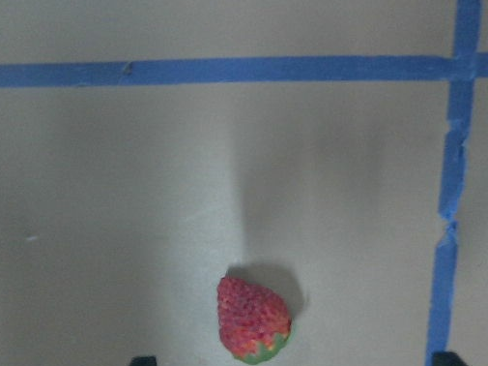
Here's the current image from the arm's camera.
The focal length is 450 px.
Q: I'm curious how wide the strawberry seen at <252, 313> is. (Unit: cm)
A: Probably around 3.1 centimeters.
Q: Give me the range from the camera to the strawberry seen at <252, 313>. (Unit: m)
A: Maybe 0.185 meters.
